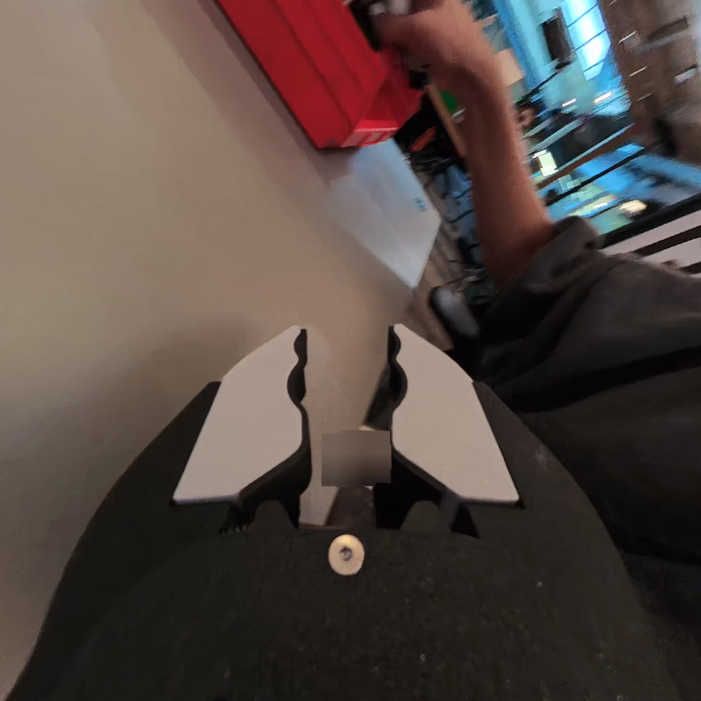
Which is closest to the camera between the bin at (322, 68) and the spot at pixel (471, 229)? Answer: the bin at (322, 68)
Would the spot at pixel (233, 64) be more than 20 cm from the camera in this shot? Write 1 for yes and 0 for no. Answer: 1
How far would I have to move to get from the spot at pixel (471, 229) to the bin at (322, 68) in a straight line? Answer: Close to 4694 mm.
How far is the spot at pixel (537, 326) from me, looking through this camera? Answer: 370 mm, roughly.
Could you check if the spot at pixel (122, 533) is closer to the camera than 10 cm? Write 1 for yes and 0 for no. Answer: 1
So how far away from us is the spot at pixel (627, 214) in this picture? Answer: Maybe 2189 mm.
